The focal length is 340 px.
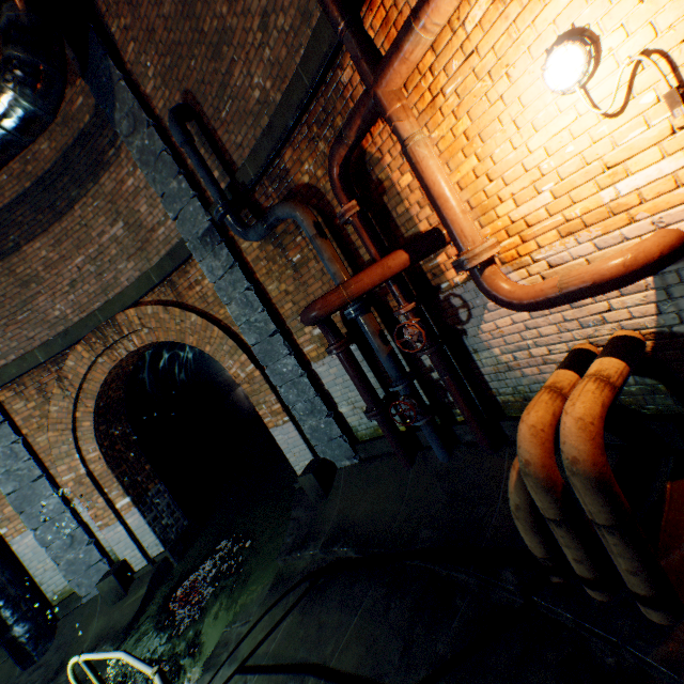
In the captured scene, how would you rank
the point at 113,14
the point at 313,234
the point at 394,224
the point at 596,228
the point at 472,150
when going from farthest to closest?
the point at 113,14 > the point at 313,234 > the point at 394,224 > the point at 472,150 > the point at 596,228

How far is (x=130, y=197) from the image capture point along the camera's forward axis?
5.73m

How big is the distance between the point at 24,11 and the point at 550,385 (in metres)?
7.06

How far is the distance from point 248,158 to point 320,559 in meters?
5.27

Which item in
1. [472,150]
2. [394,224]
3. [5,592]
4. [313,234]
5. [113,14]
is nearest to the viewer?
[472,150]

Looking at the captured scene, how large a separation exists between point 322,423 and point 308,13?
489cm

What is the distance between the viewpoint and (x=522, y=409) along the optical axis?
359 cm

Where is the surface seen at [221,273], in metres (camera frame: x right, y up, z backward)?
(-1.85, 1.06, -5.27)

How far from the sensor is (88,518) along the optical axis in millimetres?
6562

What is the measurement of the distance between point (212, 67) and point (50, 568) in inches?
346

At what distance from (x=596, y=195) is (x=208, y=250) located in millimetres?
4785

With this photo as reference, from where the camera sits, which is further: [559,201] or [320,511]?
[320,511]

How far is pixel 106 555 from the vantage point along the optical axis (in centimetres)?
653

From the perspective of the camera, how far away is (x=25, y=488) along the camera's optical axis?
6203 mm

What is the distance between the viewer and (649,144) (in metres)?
1.91

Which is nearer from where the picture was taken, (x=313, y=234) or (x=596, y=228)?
(x=596, y=228)

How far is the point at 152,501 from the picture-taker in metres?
7.10

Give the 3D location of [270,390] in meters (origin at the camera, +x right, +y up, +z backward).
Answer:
(-1.19, -0.82, -5.75)

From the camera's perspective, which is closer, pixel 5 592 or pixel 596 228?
pixel 596 228

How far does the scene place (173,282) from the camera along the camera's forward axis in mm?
5930

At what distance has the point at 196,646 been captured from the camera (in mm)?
4598

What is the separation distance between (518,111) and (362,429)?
429 centimetres

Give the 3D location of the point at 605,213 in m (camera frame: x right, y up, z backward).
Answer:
(1.73, 0.84, -2.24)
